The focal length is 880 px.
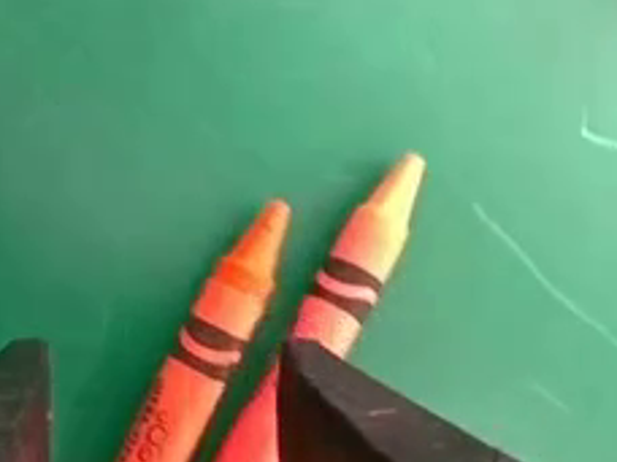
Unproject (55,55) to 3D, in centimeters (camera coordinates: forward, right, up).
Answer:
(11.5, -3.4, 2.4)

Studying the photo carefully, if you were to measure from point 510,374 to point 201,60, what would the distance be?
6.7cm

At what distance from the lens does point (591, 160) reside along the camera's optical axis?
0.149 metres

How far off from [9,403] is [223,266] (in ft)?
0.151

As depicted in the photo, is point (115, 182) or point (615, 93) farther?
point (615, 93)

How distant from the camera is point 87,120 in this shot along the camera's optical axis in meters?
0.117

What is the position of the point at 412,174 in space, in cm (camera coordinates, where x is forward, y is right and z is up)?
(13.3, 1.4, 0.8)

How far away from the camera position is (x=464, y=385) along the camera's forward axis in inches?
5.52

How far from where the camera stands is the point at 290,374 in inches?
3.97

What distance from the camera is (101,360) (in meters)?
0.118

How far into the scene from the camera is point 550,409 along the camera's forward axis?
0.480ft

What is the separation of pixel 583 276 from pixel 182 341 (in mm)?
65

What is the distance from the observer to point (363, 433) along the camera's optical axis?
0.275 feet

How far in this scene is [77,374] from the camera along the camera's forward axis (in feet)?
0.383

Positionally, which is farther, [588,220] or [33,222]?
[588,220]

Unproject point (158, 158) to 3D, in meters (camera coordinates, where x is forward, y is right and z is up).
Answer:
(0.121, -0.021, 0.010)

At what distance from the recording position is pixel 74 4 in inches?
4.58
